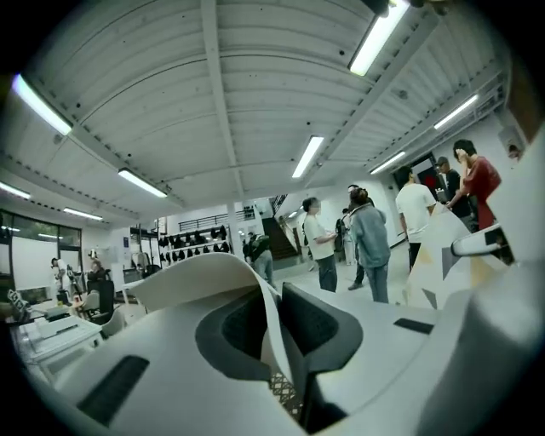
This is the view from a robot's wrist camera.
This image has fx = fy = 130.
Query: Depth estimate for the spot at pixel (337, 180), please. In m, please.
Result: Looks like 3.98 m.
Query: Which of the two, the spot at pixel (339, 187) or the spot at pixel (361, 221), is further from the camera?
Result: The spot at pixel (339, 187) lies farther out.
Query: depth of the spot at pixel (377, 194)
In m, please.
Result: The spot at pixel (377, 194) sits about 3.53 m away.
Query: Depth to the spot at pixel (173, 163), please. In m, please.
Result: 1.92 m or so.
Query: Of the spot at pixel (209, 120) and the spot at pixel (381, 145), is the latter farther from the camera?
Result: yes
